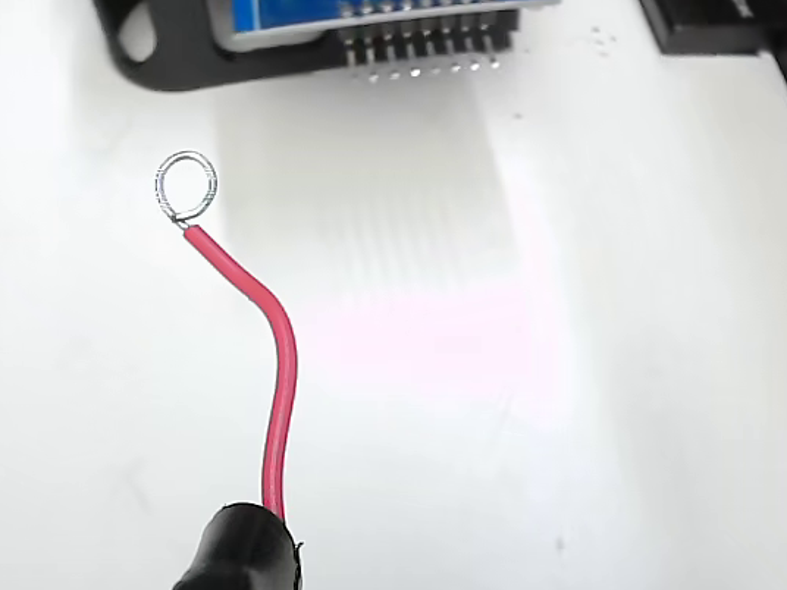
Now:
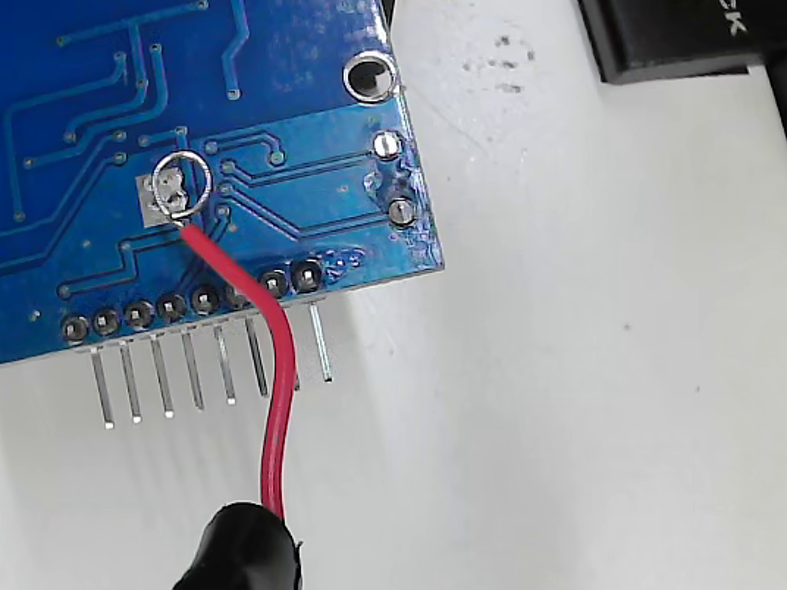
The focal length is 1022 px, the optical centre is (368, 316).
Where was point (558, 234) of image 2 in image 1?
[636, 134]
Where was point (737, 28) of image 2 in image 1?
[747, 15]
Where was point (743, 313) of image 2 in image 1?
[771, 189]
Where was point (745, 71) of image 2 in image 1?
[756, 54]
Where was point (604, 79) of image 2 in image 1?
[662, 51]
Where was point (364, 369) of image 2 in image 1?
[505, 203]
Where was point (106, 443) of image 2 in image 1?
[308, 243]
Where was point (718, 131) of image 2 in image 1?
[742, 85]
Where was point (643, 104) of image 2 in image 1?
[689, 68]
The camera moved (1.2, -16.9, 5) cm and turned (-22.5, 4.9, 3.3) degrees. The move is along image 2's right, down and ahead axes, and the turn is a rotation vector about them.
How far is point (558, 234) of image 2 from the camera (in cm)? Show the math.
Match in image 1: (636, 134)
Lens distortion: too large to triangulate
Estimated depth: about 23.4 cm
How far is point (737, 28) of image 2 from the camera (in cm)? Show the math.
Match in image 1: (747, 15)
Lens distortion: too large to triangulate
Estimated depth: about 22.3 cm
